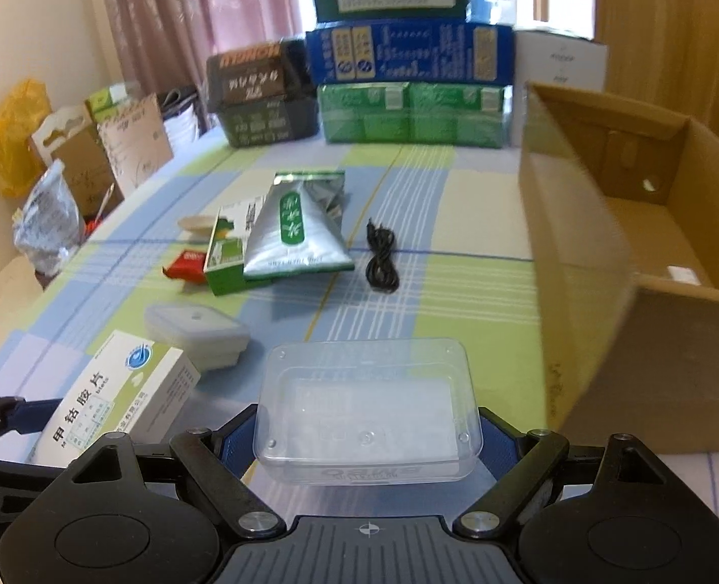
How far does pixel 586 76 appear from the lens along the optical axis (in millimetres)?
384

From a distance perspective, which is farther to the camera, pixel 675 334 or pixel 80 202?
pixel 80 202

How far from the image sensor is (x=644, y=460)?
65mm

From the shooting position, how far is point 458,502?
17.1cm

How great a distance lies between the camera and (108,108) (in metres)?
1.105

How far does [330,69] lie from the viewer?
46.9 cm

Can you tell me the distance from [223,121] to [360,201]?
32.3 cm

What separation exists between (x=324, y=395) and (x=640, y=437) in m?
0.174

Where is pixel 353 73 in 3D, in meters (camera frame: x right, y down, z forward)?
(-0.010, -0.306, 0.467)

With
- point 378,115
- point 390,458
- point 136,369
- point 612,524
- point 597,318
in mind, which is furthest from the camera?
point 378,115

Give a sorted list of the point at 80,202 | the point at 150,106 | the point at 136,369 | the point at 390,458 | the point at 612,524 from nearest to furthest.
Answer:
the point at 612,524 → the point at 390,458 → the point at 136,369 → the point at 80,202 → the point at 150,106

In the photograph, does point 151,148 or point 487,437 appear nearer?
point 487,437

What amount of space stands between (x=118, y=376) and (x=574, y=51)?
589 mm

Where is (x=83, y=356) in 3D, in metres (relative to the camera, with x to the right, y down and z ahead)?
(-0.262, 0.055, 0.286)

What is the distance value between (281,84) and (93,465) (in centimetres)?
56.3

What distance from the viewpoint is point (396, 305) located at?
289 millimetres

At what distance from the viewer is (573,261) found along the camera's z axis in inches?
6.95

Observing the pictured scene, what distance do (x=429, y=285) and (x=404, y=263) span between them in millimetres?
35

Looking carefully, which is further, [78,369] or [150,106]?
[150,106]

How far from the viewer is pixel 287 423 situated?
0.119 meters

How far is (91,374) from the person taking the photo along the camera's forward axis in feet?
0.607

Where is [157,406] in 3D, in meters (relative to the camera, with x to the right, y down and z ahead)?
(-0.109, 0.059, 0.176)

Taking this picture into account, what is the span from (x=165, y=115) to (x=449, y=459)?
160.6cm
